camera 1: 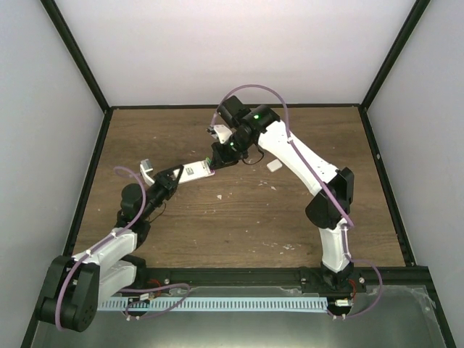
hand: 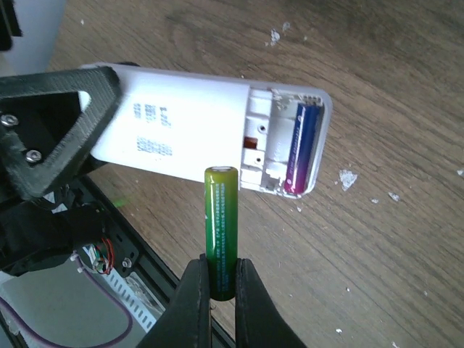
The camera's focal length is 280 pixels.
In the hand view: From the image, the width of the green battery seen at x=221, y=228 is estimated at 1.0 cm.
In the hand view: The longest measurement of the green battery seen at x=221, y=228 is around 4.4 cm.
